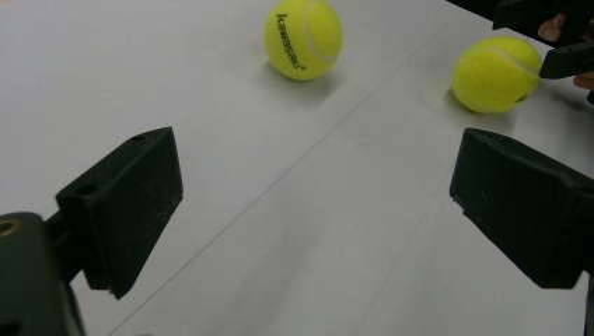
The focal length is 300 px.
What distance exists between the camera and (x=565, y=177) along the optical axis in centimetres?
6.2

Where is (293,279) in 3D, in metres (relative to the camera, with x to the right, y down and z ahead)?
(-0.001, 0.062, 0.168)

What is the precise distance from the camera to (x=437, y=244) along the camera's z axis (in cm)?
19.8

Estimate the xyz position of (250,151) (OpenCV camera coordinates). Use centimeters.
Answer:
(-3.2, -1.1, 21.5)

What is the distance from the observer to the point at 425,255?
0.192 metres

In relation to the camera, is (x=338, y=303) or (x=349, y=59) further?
(x=349, y=59)

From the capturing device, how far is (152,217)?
7.8 cm

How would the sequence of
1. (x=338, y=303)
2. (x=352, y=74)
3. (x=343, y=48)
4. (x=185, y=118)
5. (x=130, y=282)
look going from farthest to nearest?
(x=343, y=48) > (x=352, y=74) > (x=185, y=118) > (x=338, y=303) > (x=130, y=282)

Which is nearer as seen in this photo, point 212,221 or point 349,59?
point 212,221

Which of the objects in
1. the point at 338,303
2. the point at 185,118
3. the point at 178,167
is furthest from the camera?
the point at 185,118

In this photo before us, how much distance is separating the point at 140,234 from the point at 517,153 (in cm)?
9.4

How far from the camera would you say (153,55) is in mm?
257

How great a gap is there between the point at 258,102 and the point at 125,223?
0.190m

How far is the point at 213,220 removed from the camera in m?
0.180

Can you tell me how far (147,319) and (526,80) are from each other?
12.16 inches

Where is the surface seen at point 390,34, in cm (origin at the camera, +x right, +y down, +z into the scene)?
(11.1, -15.7, 35.5)

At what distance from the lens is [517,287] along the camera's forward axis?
0.624 feet

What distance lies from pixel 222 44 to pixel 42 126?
158 mm

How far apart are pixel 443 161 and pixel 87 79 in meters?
0.285

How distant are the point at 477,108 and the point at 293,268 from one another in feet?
0.744

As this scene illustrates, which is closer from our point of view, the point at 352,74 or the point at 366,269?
the point at 366,269

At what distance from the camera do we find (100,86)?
226mm

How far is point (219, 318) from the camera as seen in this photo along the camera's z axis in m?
0.150
